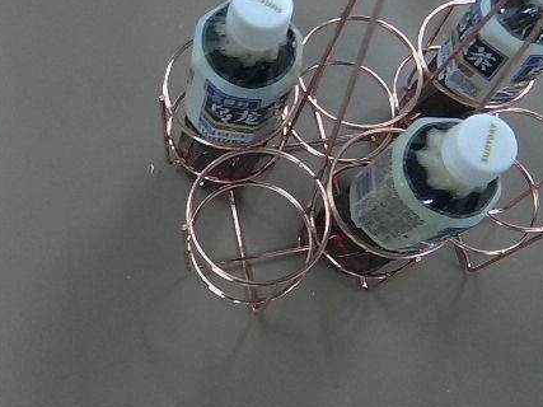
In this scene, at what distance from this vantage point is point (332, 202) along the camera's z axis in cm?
36.4

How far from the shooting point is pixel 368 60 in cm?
53.8

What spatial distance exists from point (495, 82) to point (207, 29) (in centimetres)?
18.8

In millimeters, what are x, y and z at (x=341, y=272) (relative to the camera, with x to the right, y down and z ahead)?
(55, 54, 465)

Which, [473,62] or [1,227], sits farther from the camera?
[1,227]

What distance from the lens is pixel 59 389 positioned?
0.410m

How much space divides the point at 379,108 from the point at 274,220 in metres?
0.143

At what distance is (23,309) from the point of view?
1.395 feet

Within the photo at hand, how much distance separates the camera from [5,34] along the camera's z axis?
1.632 ft

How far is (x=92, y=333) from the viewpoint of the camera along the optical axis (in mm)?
425

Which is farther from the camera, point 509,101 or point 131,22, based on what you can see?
point 131,22

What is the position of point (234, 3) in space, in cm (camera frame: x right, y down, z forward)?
(-1.7, -9.4, 27.9)

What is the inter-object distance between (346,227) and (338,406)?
0.150 m

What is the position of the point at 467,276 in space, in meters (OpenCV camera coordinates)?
(0.157, 0.059, 0.477)

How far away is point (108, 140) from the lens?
47.7 centimetres

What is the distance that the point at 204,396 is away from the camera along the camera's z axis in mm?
421

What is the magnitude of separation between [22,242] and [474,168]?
1.084 feet

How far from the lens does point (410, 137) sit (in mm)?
308

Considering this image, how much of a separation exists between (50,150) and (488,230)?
0.363 metres

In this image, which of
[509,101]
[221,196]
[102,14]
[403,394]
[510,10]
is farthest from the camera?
[102,14]

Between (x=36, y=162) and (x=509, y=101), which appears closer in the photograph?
(x=509, y=101)

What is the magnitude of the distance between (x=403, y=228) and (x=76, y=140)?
11.09 inches

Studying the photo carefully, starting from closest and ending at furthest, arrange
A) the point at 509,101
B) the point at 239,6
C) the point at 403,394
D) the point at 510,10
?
the point at 239,6, the point at 510,10, the point at 509,101, the point at 403,394
